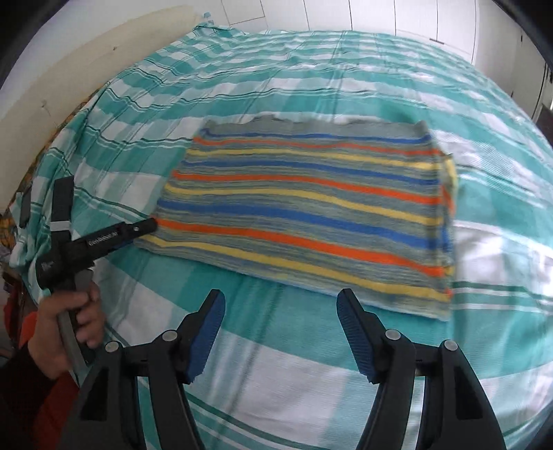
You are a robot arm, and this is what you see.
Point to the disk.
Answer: I can't tell, because I don't see any disk.
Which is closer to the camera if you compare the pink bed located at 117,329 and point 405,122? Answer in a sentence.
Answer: The camera can't see the pink bed from here.
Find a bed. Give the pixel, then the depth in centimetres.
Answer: 277,381, 14.3 cm
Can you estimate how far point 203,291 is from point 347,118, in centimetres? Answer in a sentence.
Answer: The estimated distance from point 203,291 to point 347,118 is 31.9 cm.
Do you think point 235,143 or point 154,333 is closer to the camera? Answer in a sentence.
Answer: Between point 235,143 and point 154,333, the one more in the foreground is point 154,333.
